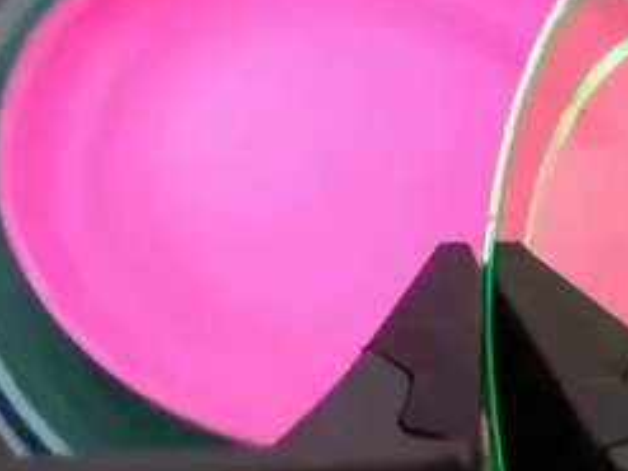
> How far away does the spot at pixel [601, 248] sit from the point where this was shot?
0.188 metres.
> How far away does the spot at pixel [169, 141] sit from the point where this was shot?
0.226 metres.
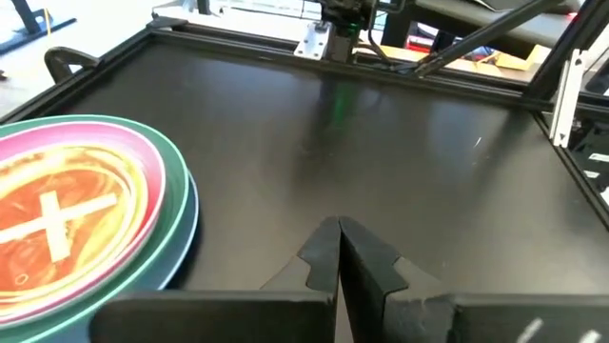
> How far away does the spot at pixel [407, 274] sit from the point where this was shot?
0.064 metres.
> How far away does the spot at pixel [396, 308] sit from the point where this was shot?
0.054 metres.
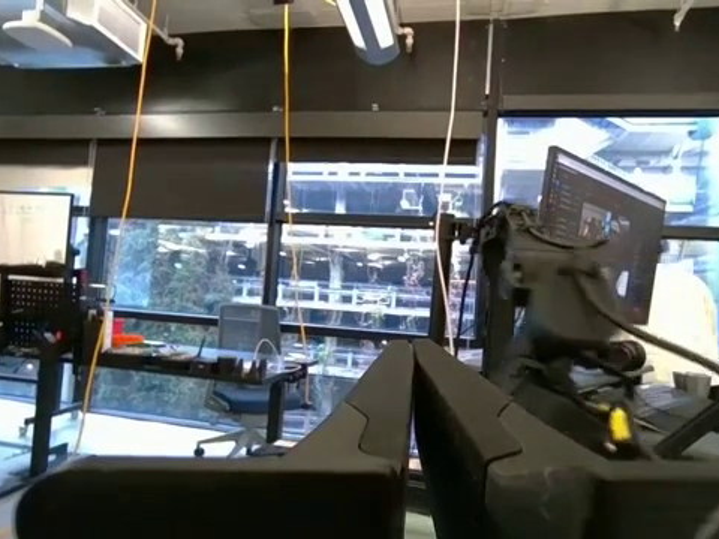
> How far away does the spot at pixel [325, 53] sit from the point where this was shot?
3.167 metres.
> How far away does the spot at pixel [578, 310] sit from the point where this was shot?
0.347 metres.
